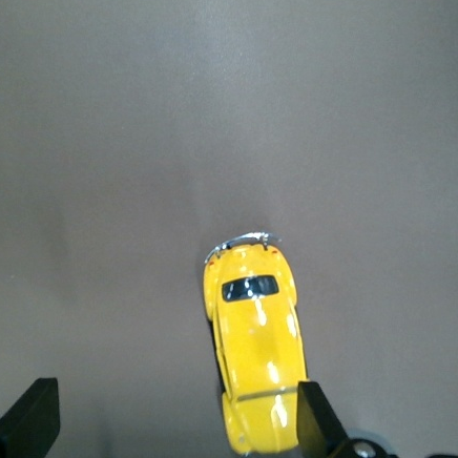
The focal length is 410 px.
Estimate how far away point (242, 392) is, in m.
0.191
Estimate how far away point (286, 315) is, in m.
0.192
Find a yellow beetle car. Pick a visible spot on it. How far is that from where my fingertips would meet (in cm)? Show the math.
Where the fingertips would meet: at (181, 390), depth ≈ 16.4 cm
Yellow beetle car: at (249, 282), depth ≈ 19.3 cm
Ahead = object depth - fingertip depth = 19.3 - 16.4 = 2.9 cm
Right of the fingertips ≈ 3.0 cm
Down from the fingertips ≈ -4.1 cm
Straight-line distance = sqrt(ahead^2 + right^2 + down^2) = sqrt(2.9^2 + 3.0^2 + (-4.1)^2) = 5.8 cm
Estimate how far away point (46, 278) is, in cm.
22.3
